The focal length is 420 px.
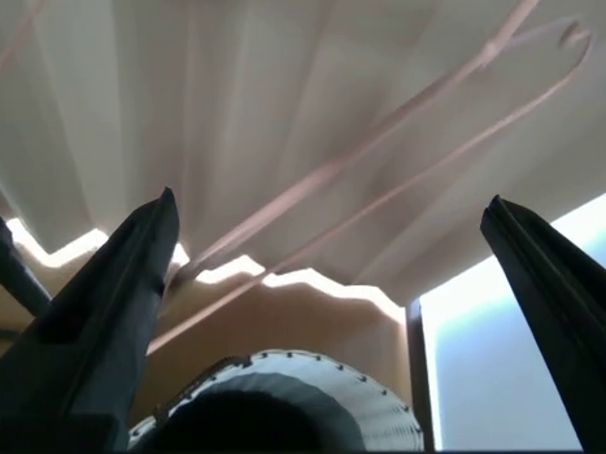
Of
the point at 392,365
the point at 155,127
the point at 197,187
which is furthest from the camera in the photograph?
the point at 392,365

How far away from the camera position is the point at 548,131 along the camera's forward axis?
653mm

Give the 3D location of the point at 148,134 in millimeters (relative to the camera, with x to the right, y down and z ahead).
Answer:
(-238, -143, 652)

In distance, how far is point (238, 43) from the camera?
501mm

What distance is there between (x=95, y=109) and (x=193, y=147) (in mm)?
153

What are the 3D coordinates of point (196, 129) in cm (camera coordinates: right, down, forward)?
(-16.1, -14.9, 64.3)

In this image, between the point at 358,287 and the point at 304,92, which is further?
the point at 358,287

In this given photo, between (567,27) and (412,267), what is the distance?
68.3 centimetres

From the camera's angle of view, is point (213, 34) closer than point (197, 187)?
Yes

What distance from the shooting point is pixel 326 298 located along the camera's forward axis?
1.18 meters

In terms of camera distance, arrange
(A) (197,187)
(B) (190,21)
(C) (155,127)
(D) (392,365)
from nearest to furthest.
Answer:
(B) (190,21) < (C) (155,127) < (A) (197,187) < (D) (392,365)

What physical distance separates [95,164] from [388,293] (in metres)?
0.83

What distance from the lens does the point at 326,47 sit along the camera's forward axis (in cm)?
51.5

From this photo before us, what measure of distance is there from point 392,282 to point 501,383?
391 millimetres

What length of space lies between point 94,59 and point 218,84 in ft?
0.50

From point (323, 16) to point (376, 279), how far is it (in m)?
0.82

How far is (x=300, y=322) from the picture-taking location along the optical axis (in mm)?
1133

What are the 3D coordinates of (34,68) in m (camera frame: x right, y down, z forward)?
(-0.332, -0.197, 0.518)

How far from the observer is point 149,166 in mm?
736

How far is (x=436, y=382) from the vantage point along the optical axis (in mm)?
1036

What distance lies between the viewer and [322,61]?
537 millimetres

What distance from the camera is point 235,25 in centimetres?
47.7

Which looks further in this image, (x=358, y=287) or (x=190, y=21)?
(x=358, y=287)
